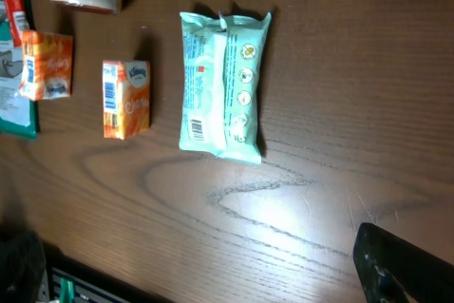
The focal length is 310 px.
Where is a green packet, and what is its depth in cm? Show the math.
Pixel: (224, 41)
Opposite edges: (224, 157), (226, 17)
Size in the image = sqrt((226 - 224)^2 + (157 - 17)^2) = 140 px
Actual size: about 12.5 cm
Distance = focal length * actual size / size in the image = 310 * 12.5 / 140 = 27.7 cm
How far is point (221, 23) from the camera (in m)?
0.259
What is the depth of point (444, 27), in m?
0.212
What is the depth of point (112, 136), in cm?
30.0
